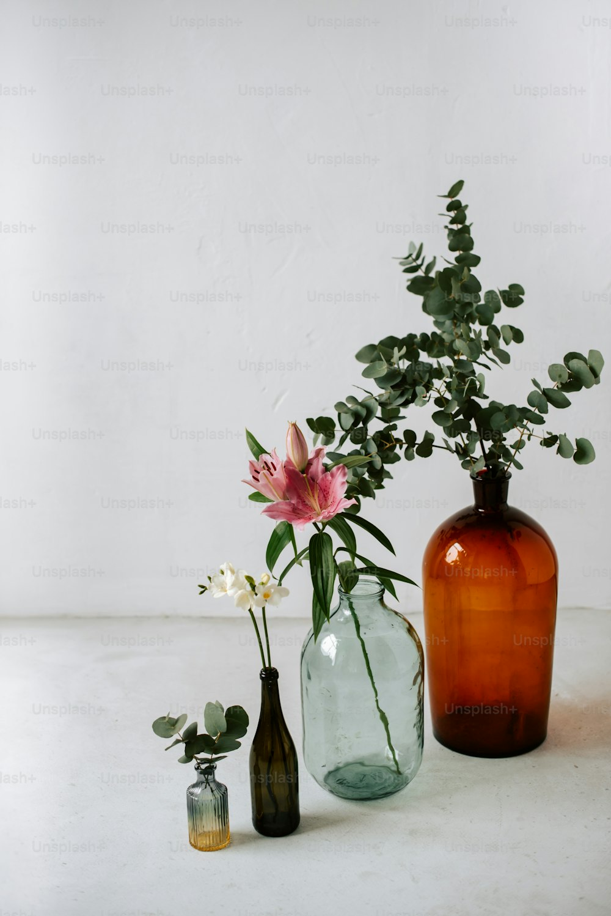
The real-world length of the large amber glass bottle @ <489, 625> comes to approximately 0.48 m.
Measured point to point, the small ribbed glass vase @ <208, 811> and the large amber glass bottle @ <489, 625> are 0.58 m apart.
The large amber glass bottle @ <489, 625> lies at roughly 2.37 m from the camera.
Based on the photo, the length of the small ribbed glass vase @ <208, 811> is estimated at 0.14 m.
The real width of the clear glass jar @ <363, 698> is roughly 0.20 m.
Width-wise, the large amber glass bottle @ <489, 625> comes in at 0.22 m.
